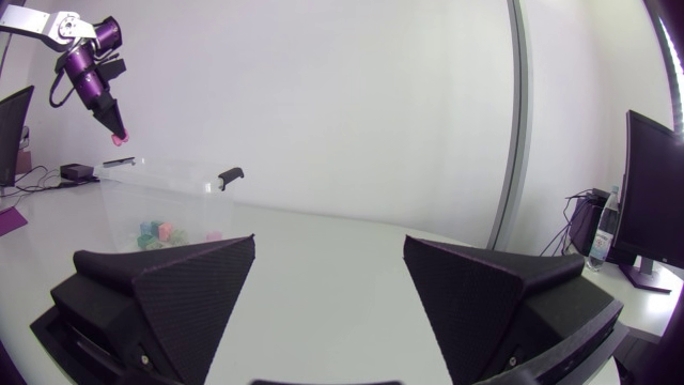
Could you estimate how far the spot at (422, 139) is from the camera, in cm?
78.9 centimetres
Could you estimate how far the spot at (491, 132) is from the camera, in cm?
78.6 centimetres
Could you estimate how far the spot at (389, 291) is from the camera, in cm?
40.7 centimetres
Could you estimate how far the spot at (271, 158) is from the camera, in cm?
79.1 centimetres
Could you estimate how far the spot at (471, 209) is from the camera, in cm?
83.6 centimetres
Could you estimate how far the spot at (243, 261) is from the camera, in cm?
8.8 centimetres
